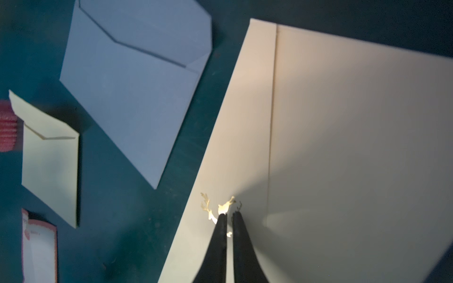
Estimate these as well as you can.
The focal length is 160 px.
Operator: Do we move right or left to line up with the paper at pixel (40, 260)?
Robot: Hmm, left.
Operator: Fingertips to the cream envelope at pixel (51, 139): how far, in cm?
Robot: roughly 27.8 centimetres
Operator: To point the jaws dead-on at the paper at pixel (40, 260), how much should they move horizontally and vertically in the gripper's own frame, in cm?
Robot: You'd move 28.6 centimetres to the left and 18.5 centimetres down.
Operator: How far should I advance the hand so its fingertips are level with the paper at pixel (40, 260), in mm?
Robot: 71 millimetres more.
